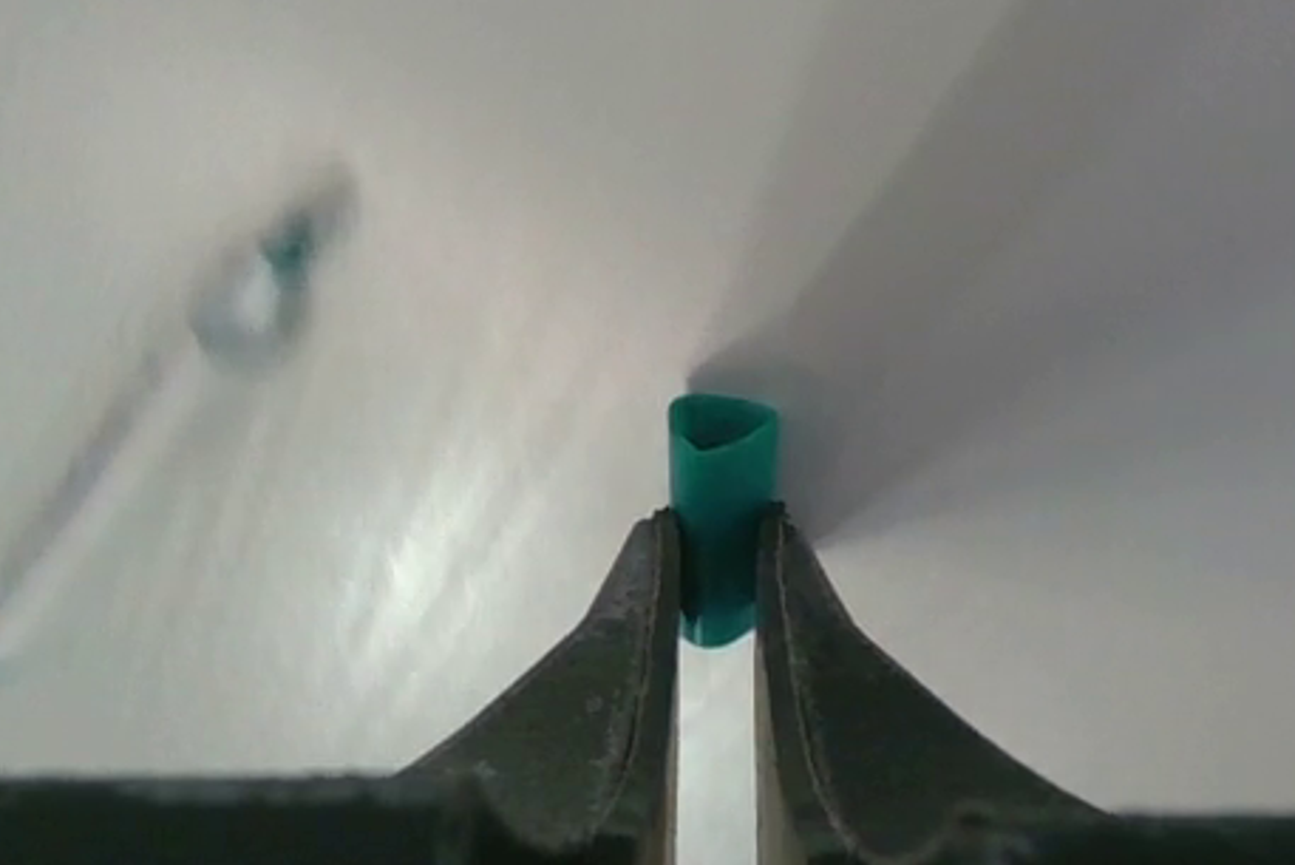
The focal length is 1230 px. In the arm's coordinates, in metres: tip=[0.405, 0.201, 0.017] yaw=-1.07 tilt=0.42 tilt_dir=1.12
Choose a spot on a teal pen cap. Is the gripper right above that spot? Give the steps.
Teal pen cap: at (721, 472)
Going straight down, the gripper lands at: (732, 514)
Offset right in the picture: about 0.000 m
Offset up in the picture: about 0.013 m
Picture right, in the arm's axes = (cos(yaw), sin(yaw)) = (cos(-1.07), sin(-1.07)) = (0.480, -0.877)
Picture up, in the arm's axes = (-sin(yaw), cos(yaw)) = (0.877, 0.480)
Move = offset right * picture right + offset up * picture up = 0.000 * (0.480, -0.877) + 0.013 * (0.877, 0.480) = (0.011, 0.006) m
New position = tip + move = (0.405, 0.201) + (0.011, 0.006) = (0.416, 0.207) m
Distance to move = sqrt(0.011^2 + 0.006^2) = 0.013 m
Lined up (within 0.02 m)? 0.013 < 0.02, so yes
